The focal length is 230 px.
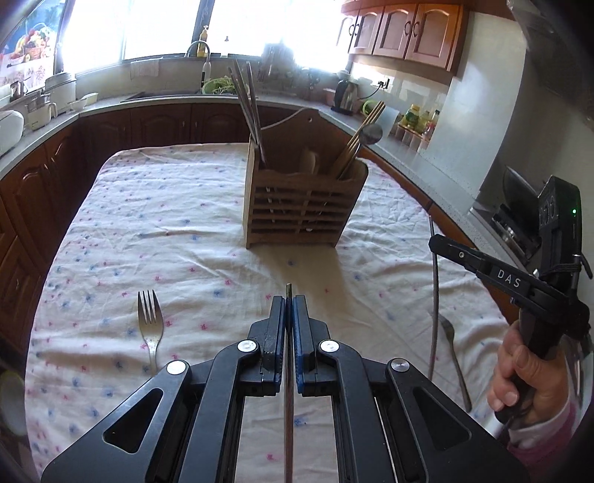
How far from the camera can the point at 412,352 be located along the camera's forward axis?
0.23m

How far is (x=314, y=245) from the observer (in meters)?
0.34

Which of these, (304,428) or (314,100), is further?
(314,100)

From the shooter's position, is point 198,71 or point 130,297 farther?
point 198,71

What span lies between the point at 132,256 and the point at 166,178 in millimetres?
215

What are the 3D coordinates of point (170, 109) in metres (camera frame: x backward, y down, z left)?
(-0.932, -0.700, 0.600)

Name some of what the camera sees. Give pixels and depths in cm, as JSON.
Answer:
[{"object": "fork", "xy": [150, 327], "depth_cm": 19.6}, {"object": "cloth-covered counter", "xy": [178, 237], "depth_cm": 29.5}, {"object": "slatted wooden utensil holder", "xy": [300, 207], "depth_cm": 28.4}]

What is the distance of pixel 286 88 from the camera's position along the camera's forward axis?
1.35 m

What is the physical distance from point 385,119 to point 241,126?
76.2cm

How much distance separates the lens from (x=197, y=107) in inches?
38.53

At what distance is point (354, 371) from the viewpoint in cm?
6.1

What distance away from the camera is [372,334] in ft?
0.81

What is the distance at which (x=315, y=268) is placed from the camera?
309 mm

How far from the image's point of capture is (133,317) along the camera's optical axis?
0.20 m

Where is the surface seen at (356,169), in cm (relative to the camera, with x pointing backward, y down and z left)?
(-28.3, -9.8, -9.4)

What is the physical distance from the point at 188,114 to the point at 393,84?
135.2 cm

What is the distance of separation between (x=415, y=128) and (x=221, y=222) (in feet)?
4.18
